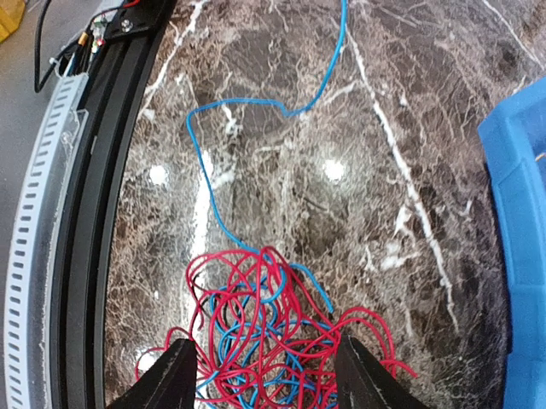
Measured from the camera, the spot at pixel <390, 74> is 21.1 cm away.
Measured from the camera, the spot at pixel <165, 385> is 6.7 cm away.
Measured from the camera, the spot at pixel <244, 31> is 24.1 cm away.
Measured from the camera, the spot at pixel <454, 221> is 17.2 cm away.
